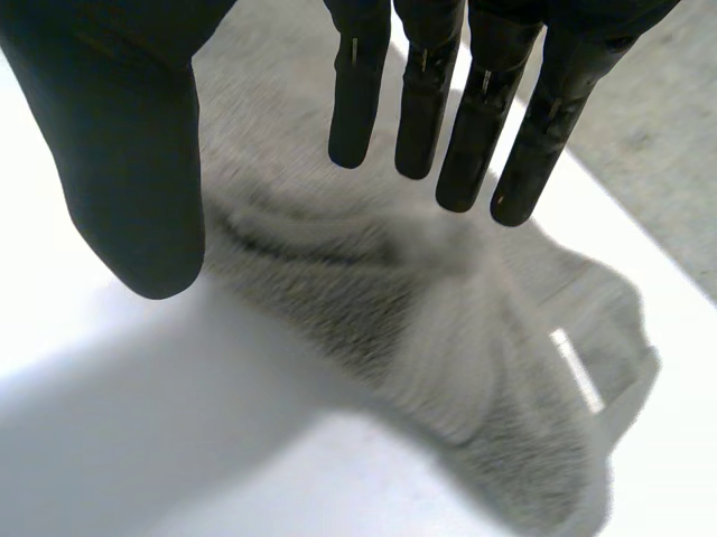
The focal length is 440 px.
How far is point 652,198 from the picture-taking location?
0.597 meters

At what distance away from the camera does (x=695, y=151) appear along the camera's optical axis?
556 millimetres

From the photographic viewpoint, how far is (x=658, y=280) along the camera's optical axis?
0.551 meters

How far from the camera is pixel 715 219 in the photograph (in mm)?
561

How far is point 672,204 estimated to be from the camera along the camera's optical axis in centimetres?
58.4

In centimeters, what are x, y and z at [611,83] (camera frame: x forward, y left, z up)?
(59.2, -34.8, 24.6)

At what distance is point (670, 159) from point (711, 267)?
0.154 m

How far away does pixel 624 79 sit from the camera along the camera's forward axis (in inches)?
22.95

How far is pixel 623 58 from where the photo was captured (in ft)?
1.892

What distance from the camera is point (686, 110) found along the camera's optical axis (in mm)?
551

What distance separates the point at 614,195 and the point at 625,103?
0.124 meters

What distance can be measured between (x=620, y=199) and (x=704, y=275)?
145mm

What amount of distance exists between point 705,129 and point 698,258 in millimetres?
167

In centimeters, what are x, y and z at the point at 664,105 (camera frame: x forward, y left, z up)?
(56.3, -40.0, 20.5)

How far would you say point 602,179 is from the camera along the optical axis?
0.629 m

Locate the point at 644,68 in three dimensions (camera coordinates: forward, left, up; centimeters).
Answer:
(56.6, -37.6, 25.4)
